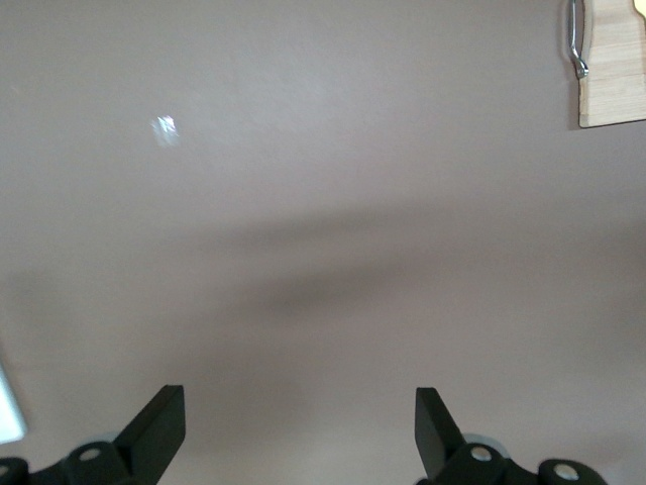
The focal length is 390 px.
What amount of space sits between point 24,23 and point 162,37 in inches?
5.63

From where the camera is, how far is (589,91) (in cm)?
49.0

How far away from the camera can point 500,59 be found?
474 mm

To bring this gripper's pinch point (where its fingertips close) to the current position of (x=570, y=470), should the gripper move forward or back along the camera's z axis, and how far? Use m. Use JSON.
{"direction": "back", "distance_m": 0.070}

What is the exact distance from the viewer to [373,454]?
0.589m

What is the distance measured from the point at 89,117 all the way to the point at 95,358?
307mm

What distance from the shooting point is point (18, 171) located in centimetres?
45.7

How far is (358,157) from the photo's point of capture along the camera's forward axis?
0.487 m

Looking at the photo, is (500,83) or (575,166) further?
(575,166)

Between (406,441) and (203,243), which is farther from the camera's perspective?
(406,441)

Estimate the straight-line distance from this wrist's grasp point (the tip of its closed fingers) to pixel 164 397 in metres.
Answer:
0.055

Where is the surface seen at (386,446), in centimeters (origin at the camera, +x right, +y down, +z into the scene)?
(9.1, 30.1, 58.8)

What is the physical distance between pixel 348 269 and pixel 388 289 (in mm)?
62

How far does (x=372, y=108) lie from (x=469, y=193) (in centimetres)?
16.7

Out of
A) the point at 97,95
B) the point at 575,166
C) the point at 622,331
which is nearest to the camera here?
the point at 97,95

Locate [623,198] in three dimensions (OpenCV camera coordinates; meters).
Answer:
(0.405, -0.066, 0.528)

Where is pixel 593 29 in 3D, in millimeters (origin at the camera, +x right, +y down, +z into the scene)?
(325, -265, 474)

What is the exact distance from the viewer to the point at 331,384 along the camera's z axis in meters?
0.556

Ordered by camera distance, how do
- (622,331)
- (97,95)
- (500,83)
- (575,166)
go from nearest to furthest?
(97,95)
(500,83)
(575,166)
(622,331)

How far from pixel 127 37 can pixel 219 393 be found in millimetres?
459

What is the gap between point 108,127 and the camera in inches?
17.88

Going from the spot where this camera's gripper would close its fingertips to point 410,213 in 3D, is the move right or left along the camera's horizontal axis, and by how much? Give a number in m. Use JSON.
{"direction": "right", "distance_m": 0.120}

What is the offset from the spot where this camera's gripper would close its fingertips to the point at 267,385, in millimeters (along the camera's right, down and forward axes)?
(-71, 132, 384)

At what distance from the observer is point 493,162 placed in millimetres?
503

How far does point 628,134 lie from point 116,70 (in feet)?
2.101

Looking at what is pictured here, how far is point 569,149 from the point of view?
0.506 meters

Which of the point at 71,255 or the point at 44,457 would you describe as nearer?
the point at 71,255
